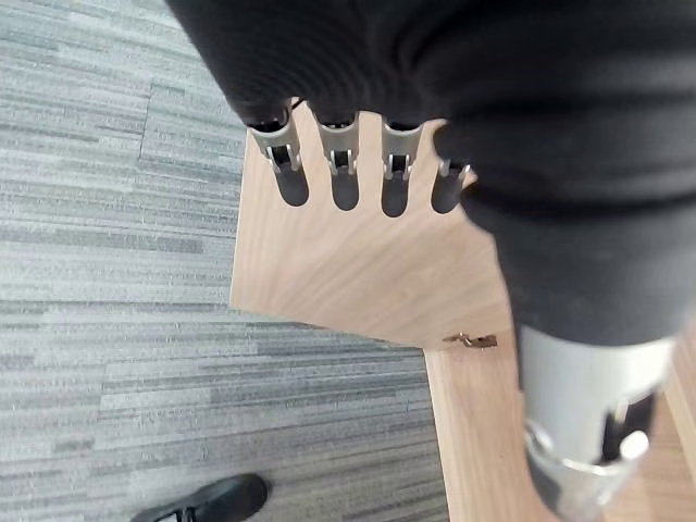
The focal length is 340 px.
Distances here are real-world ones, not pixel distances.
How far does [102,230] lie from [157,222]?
0.079m

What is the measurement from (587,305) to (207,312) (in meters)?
0.589

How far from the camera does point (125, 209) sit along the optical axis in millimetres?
565

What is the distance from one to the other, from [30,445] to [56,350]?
0.433ft

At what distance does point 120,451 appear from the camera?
50.6 centimetres

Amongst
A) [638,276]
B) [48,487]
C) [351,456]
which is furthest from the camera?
[351,456]

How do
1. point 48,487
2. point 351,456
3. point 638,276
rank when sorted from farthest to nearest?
point 351,456, point 48,487, point 638,276

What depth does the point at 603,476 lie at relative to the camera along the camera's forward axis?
0.286 ft

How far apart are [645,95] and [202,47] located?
74 mm

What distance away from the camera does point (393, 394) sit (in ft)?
2.173

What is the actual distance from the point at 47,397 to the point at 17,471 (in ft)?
0.326

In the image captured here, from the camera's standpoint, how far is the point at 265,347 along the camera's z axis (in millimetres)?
591

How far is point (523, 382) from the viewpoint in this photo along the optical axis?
0.284 ft

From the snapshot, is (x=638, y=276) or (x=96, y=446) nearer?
(x=638, y=276)

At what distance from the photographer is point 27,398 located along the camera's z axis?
485 mm

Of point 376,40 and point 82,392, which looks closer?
point 376,40

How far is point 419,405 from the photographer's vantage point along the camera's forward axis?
2.233ft

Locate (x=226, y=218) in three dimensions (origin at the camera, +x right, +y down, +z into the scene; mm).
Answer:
(-231, -113, 608)

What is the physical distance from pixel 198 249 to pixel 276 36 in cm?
58.2

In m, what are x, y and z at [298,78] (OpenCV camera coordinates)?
(-0.012, -0.044, 0.073)

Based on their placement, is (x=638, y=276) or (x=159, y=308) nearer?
(x=638, y=276)

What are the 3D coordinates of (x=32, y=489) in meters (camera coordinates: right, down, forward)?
(-0.441, 0.284, 0.458)

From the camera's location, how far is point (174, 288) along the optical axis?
0.564 m
